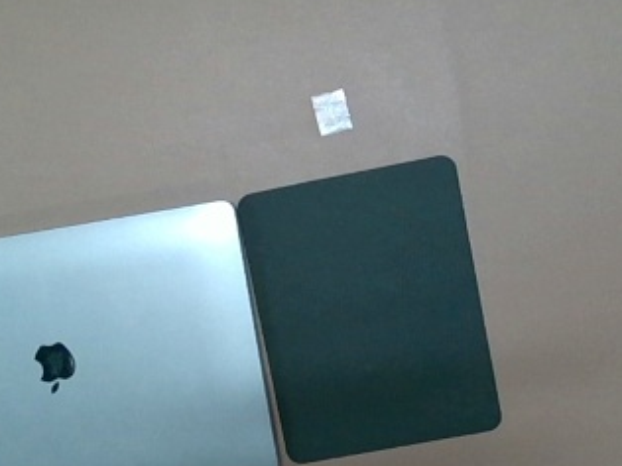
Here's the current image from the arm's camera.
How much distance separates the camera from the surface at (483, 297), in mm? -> ~561 mm
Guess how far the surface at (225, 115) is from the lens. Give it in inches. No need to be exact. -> ~22 in
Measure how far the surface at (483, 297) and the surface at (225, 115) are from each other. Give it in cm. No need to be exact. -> ~23 cm
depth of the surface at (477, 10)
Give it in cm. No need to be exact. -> ~56 cm
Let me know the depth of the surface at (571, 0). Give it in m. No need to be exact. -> ~0.55 m
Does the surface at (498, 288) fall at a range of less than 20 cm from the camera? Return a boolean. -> false
